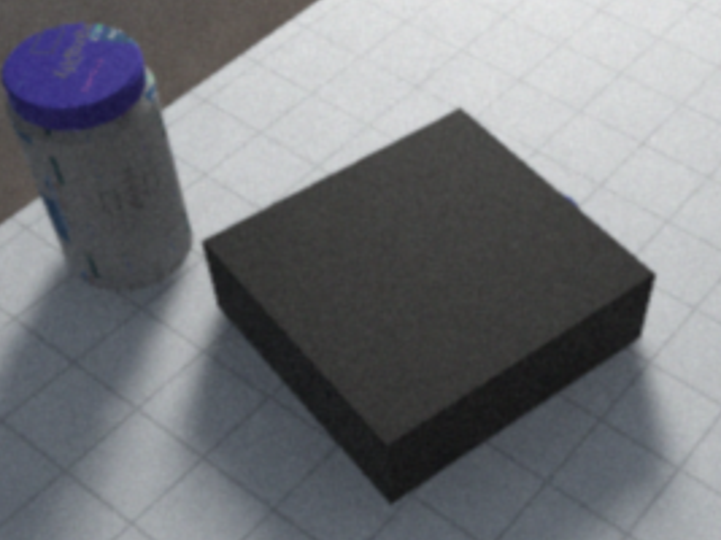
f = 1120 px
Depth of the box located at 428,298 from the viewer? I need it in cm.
60.1 cm
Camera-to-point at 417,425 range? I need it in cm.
54.7 cm
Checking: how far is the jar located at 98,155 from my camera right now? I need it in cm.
60.7 cm
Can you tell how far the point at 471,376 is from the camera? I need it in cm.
56.5 cm
